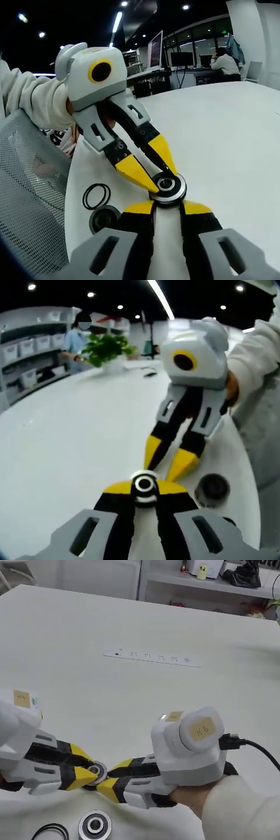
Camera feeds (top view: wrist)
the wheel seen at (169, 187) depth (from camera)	11.8 cm
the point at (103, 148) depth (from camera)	12.4 cm
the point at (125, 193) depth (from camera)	15.1 cm
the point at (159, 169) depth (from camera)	17.0 cm
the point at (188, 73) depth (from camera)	162.8 cm
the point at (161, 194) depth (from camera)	11.4 cm
